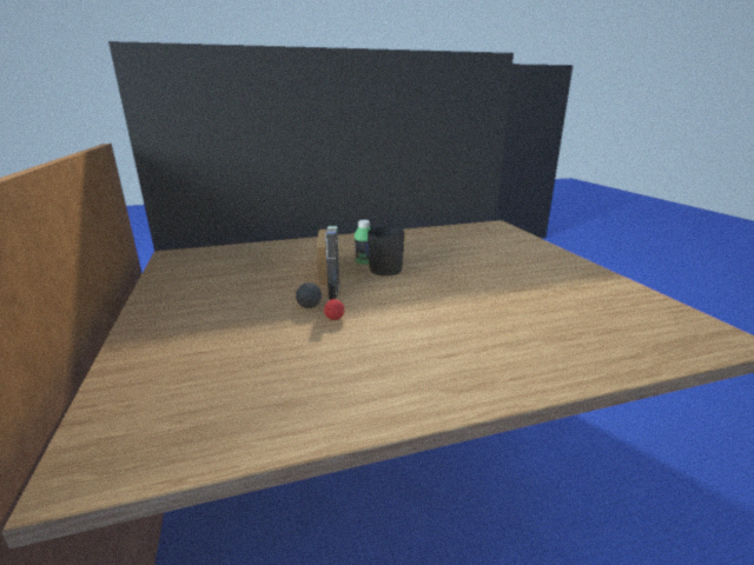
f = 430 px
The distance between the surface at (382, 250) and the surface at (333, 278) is 0.169 m.
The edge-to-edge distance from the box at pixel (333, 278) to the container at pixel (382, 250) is 0.108 m.
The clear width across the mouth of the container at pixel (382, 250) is 0.093 m.
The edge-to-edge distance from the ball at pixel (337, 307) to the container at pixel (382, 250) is 0.232 m.
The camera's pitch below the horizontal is 23°.
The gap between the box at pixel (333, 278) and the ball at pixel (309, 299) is 0.033 m.
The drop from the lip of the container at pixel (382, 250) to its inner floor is 0.103 m.
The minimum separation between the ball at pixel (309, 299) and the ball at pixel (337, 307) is 0.033 m.
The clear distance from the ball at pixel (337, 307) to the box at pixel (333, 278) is 0.084 m.
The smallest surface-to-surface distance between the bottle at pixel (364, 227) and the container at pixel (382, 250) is 0.017 m.
